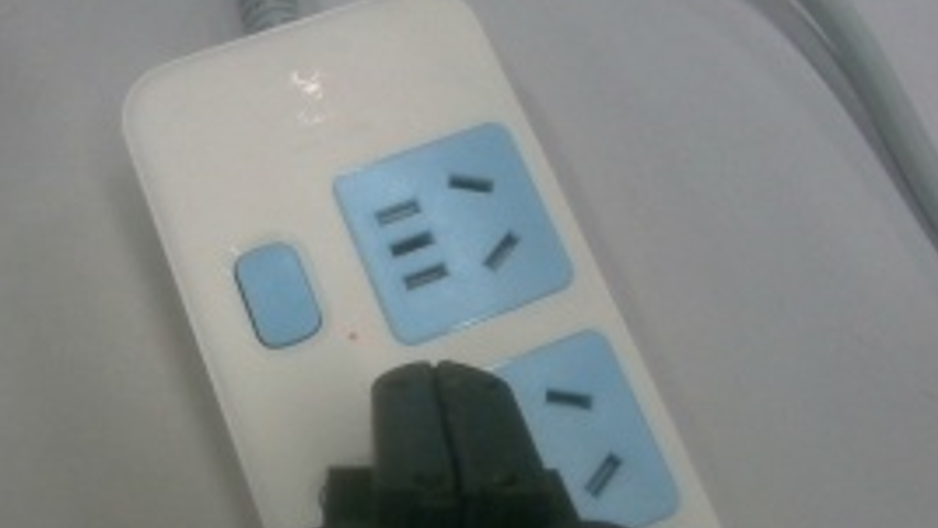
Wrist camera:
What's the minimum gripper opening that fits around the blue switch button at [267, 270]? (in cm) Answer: approx. 1.1 centimetres
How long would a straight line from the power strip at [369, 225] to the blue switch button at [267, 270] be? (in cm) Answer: approx. 1.9 centimetres
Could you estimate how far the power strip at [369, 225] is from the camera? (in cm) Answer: approx. 13.3 centimetres
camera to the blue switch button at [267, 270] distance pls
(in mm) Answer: approx. 131 millimetres
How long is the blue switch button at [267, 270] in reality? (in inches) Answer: approx. 0.7 inches
